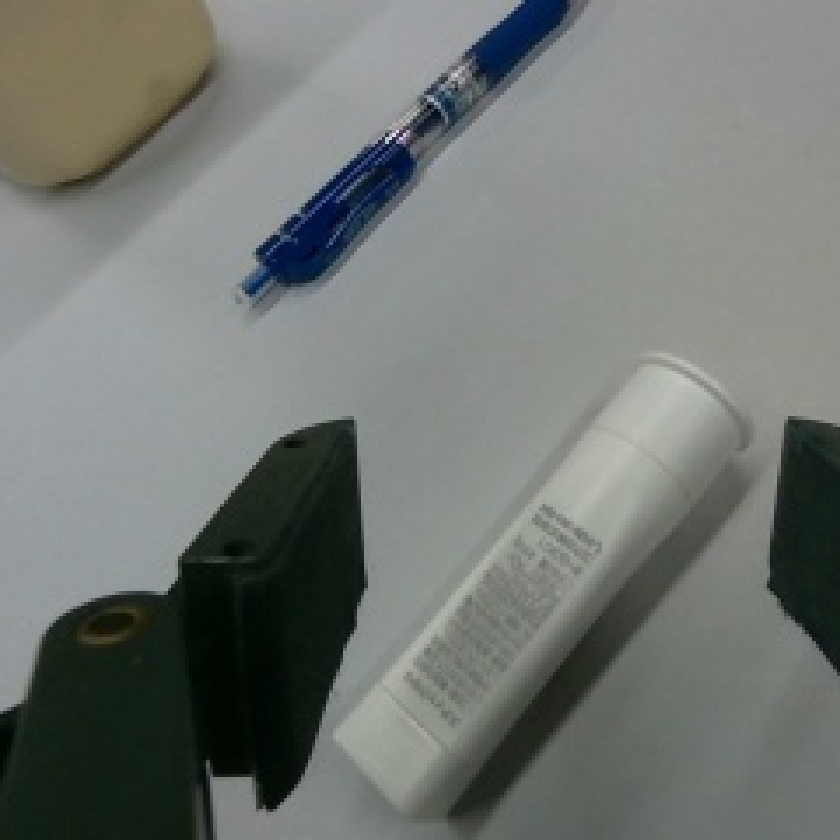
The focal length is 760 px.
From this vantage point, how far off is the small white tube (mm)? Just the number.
126

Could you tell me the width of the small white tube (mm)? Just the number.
22

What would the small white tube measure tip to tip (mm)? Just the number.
88

